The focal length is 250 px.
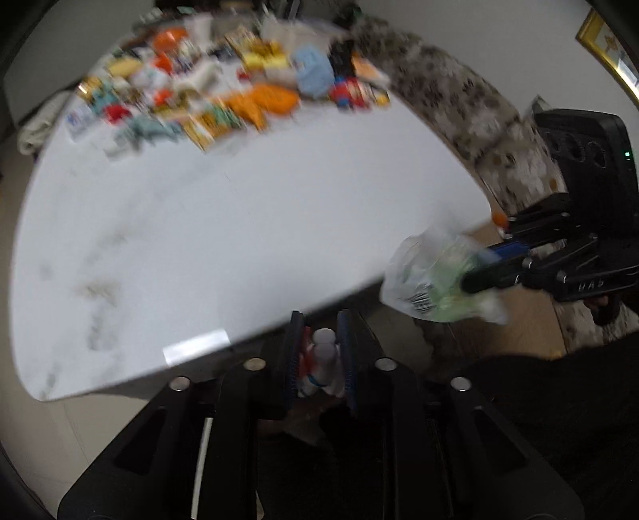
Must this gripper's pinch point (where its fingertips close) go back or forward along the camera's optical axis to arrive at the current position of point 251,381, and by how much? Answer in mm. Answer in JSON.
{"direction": "back", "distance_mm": 63}

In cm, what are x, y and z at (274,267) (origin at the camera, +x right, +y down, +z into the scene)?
(-4.2, 0.6, 22.0)

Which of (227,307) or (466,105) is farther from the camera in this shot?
(466,105)

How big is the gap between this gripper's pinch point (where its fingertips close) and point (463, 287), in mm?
98

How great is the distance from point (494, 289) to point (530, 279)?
27mm

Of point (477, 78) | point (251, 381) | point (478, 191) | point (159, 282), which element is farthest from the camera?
point (477, 78)

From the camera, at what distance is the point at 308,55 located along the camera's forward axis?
0.30 metres

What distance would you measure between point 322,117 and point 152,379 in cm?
41.2

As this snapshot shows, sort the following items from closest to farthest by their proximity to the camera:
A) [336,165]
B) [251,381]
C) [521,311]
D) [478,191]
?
[251,381] → [336,165] → [478,191] → [521,311]

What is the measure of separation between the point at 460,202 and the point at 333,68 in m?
0.35

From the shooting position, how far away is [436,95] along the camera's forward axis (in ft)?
3.76

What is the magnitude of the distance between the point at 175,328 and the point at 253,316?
0.07m

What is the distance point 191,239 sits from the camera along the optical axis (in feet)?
0.69

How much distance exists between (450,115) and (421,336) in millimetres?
1264

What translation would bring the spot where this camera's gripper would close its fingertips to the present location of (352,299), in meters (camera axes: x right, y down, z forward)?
(0.031, 0.003, 0.107)

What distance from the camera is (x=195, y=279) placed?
19.5 centimetres

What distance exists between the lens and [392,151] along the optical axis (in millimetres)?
353

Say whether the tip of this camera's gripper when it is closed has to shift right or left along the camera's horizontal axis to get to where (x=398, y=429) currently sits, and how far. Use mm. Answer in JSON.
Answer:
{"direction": "right", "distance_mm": 20}

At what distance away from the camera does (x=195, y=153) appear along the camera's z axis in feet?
0.84

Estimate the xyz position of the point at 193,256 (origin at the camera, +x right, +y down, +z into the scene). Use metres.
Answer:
(-0.116, -0.003, 0.203)

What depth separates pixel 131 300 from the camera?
6.65 inches

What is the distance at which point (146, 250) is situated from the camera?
0.19m

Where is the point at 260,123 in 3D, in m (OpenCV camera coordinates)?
(-0.081, -0.185, 0.289)

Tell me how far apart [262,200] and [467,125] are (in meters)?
1.41

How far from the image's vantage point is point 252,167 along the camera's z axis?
0.868ft

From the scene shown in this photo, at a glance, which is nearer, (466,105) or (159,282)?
(159,282)

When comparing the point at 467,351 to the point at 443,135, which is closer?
the point at 467,351
